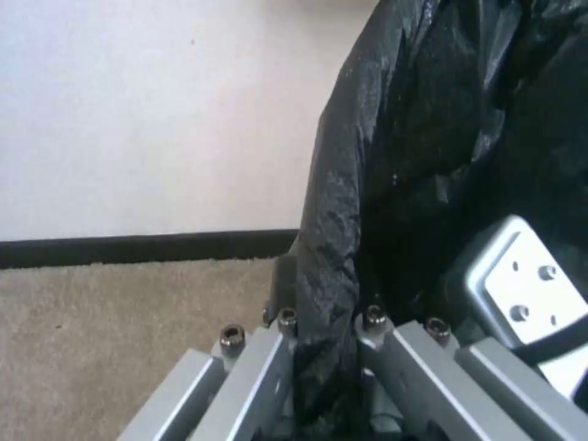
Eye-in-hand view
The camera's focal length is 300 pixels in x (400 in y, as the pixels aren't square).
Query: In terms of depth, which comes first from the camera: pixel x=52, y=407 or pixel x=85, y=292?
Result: Pixel x=52, y=407
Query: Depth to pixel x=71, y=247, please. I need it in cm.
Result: About 58.0 cm
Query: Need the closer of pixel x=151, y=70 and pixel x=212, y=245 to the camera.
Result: Pixel x=151, y=70
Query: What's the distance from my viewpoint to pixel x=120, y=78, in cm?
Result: About 42.0 cm
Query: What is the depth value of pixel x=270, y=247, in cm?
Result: About 62.7 cm
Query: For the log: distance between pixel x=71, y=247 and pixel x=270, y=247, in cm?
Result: About 38.8 cm
